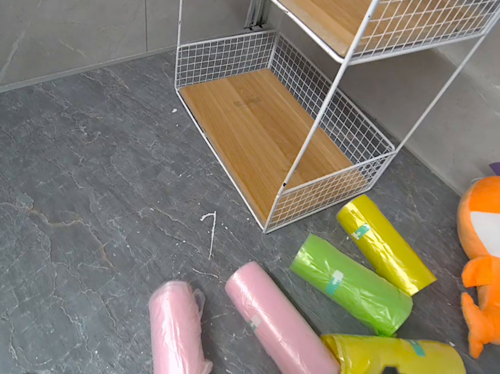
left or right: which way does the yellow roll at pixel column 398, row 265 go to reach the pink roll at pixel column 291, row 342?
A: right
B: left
B
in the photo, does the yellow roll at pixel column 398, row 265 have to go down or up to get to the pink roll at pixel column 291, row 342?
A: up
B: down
B
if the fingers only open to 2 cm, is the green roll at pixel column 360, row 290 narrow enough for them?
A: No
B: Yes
A
